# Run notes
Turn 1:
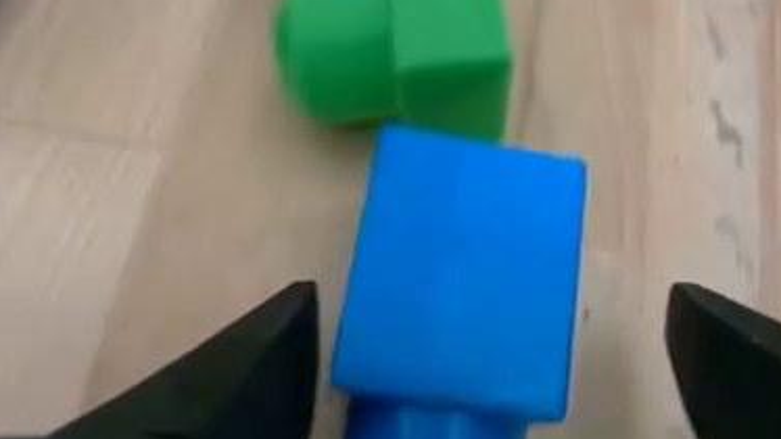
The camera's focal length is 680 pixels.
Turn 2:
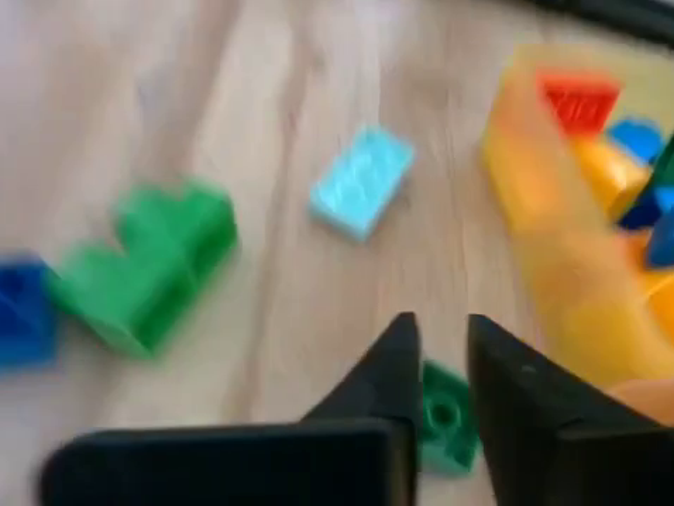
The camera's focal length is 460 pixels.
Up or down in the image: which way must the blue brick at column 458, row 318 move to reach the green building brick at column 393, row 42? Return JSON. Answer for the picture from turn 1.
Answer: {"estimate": "up"}
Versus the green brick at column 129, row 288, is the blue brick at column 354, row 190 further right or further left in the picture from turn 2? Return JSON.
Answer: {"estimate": "right"}
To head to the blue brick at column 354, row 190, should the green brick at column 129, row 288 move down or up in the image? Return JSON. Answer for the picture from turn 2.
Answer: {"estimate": "up"}
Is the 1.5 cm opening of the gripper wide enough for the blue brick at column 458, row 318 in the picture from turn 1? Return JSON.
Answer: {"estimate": false}
